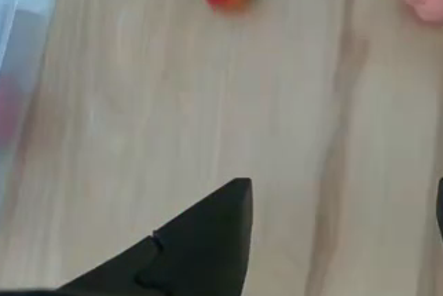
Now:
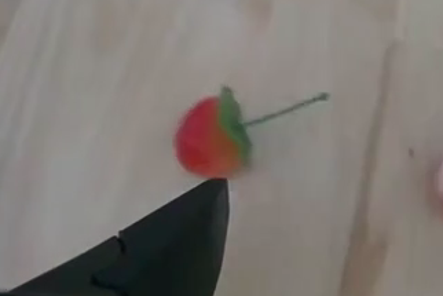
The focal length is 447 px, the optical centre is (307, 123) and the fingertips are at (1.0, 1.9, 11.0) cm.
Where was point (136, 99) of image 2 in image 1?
out of view
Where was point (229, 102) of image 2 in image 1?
out of view
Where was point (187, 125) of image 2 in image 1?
out of view
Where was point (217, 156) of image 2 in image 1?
out of view
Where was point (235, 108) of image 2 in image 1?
out of view
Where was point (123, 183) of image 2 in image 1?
[169, 23]
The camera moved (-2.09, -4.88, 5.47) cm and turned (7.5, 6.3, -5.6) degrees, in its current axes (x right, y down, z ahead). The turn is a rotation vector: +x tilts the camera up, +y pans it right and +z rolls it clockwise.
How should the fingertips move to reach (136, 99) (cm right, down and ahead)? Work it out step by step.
In image 1: out of view, so can't triangulate
Depth by eye ≈ 16.2 cm
Right of the camera = (x - centre x) * depth / focal length = (136 - 307) * 16.2 / 447 = -6.2 cm
Down from the camera = (y - centre y) * depth / focal length = (99 - 123) * 16.2 / 447 = -0.9 cm
Offset = (right, down, depth) - fingertips = (-6.2, -0.9, 16.2) - (1.0, 1.9, 11.0) = (-7.2, -2.8, 5.2) cm
Between the fingers? no
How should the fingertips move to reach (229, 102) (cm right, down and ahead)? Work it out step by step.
In image 1: out of view, so can't triangulate
Depth by eye ≈ 14.9 cm
Right of the camera = (x - centre x) * depth / focal length = (229 - 307) * 14.9 / 447 = -2.6 cm
Down from the camera = (y - centre y) * depth / focal length = (102 - 123) * 14.9 / 447 = -0.7 cm
Offset = (right, down, depth) - fingertips = (-2.6, -0.7, 14.9) - (1.0, 1.9, 11.0) = (-3.6, -2.6, 3.9) cm
Between the fingers? no
